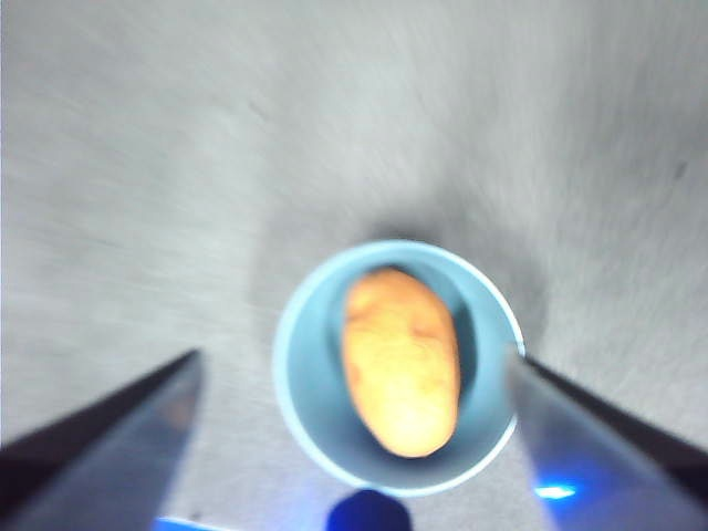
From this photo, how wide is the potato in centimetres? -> About 5.9 centimetres.
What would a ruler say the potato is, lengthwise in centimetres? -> About 9.1 centimetres.
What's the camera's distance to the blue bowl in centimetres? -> About 26.0 centimetres.
